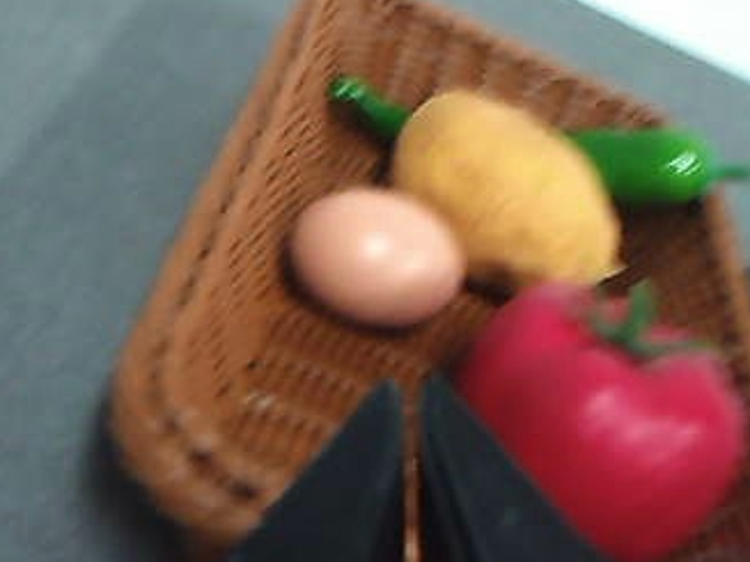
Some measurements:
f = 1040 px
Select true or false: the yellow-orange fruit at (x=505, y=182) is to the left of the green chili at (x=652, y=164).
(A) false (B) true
(B)
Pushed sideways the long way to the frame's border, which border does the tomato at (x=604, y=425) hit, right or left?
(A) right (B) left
(B)
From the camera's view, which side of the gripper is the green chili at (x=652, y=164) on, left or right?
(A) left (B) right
(B)
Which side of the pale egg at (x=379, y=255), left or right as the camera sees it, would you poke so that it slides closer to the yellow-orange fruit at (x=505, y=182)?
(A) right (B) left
(B)
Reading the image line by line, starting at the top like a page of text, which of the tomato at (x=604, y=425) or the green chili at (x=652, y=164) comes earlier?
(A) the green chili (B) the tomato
(A)
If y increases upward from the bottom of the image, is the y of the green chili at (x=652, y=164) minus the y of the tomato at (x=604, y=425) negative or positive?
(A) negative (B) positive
(B)
